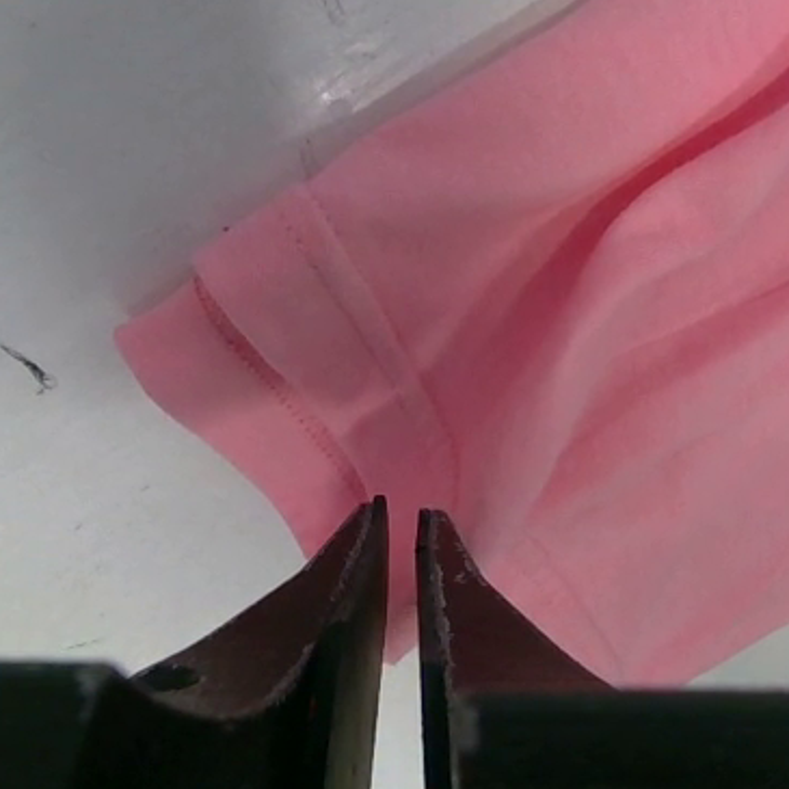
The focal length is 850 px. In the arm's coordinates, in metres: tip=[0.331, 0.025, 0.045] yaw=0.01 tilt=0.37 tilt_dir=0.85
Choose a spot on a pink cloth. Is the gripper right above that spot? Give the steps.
Pink cloth: at (729, 299)
Where the gripper would land: (369, 422)
Offset right in the picture ≈ 0.081 m
Offset up in the picture ≈ 0.018 m
Picture right, in the arm's axes = (cos(yaw), sin(yaw)) = (cos(0.01), sin(0.01)) = (1.000, 0.010)
Picture up, in the arm's axes = (-sin(yaw), cos(yaw)) = (-0.010, 1.000)
Move = offset right × picture right + offset up × picture up = 0.081 × (1.000, 0.010) + 0.018 × (-0.010, 1.000) = (0.081, 0.019) m
Goal = tip + move = (0.331, 0.025) + (0.081, 0.019) = (0.412, 0.044) m
Distance to move = √(0.081² + 0.019²) = 0.083 m
Lined up (within 0.02 m)? 0.083 ≥ 0.02, so no
